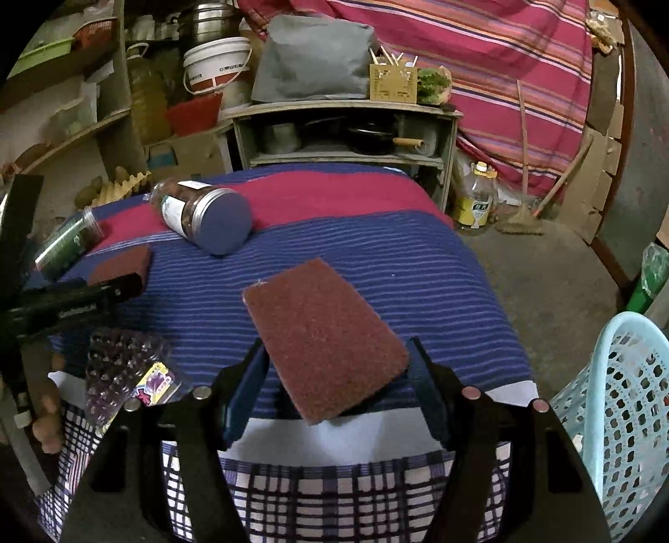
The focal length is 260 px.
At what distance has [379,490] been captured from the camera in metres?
0.085

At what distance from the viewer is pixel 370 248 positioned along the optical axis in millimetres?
201

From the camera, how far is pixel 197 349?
5.78 inches

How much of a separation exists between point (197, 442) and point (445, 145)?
3.044 feet

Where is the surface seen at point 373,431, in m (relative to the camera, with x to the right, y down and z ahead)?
(0.018, 0.076, 0.107)

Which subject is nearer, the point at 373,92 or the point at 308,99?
the point at 373,92

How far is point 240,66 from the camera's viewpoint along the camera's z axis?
2.417 feet

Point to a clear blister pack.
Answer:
[124,368]

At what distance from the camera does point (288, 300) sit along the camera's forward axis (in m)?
0.130

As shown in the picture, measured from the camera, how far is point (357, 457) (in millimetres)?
98

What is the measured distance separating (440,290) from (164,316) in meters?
0.206

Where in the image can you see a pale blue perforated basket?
(618, 396)

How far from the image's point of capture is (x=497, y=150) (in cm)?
100.4

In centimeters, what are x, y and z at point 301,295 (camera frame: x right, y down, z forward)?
(-1.8, 1.1, 13.2)

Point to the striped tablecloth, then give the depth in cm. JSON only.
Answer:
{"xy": [376, 255], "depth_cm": 19.5}

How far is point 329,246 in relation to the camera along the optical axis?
208mm

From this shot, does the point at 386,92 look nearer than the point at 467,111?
Yes

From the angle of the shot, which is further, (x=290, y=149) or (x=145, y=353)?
(x=290, y=149)

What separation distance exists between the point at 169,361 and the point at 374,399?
0.129 m

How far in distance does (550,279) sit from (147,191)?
1.684m
